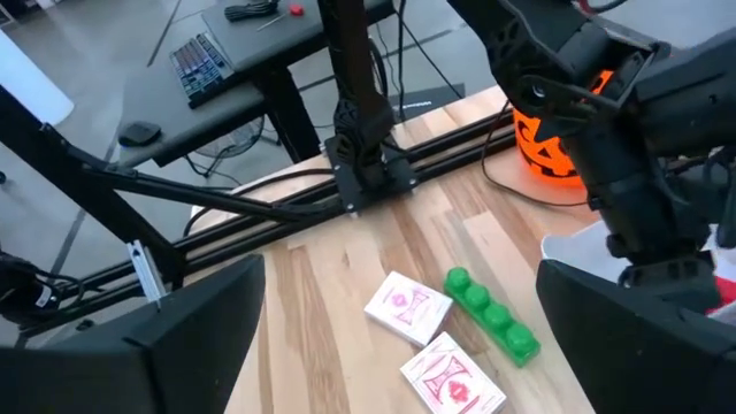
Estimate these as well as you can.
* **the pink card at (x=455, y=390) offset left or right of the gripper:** right: 3.1 inches
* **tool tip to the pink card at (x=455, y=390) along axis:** 7.7 inches
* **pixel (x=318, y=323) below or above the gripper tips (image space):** below
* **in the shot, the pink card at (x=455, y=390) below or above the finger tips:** below
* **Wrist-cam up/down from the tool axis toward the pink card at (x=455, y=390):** down
